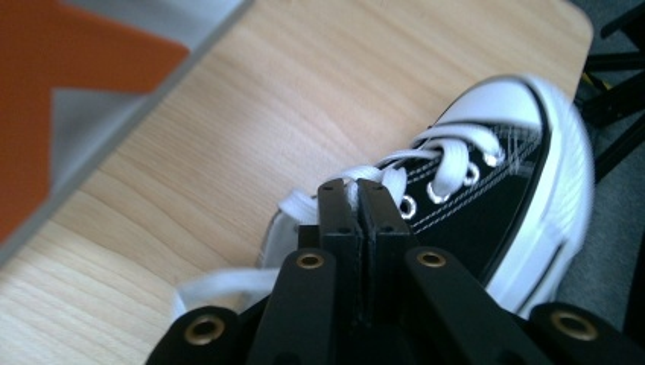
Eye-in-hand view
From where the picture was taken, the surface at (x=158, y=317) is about 16.4 centimeters away.
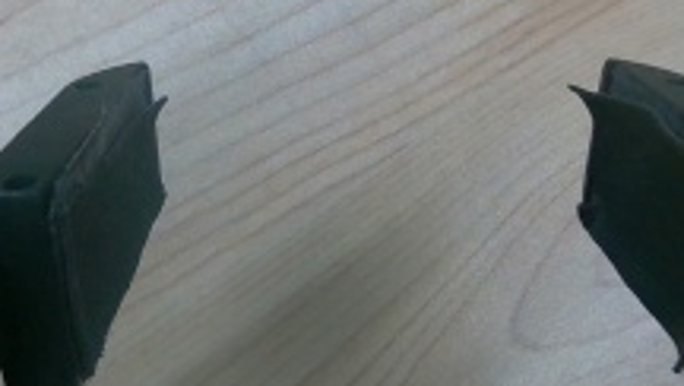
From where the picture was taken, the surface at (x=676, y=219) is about 8.5 centimeters away.
